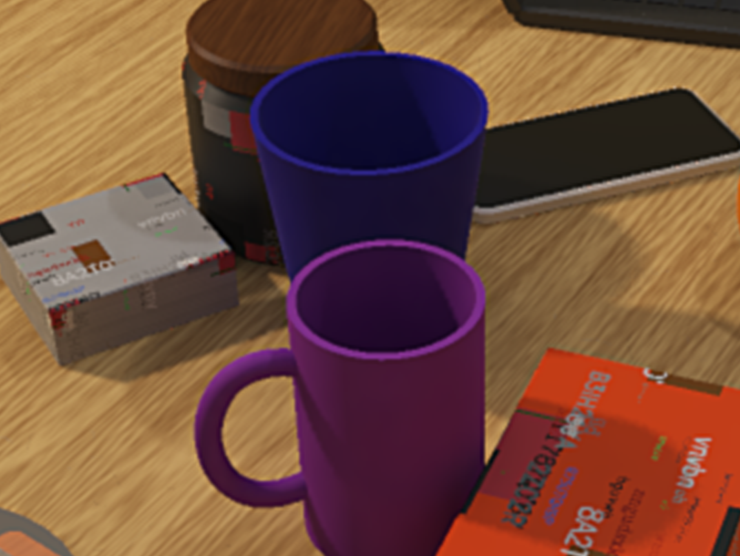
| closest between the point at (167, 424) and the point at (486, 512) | the point at (486, 512) |
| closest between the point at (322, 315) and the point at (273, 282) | the point at (322, 315) |
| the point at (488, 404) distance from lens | 702mm |
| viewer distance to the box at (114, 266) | 738mm |
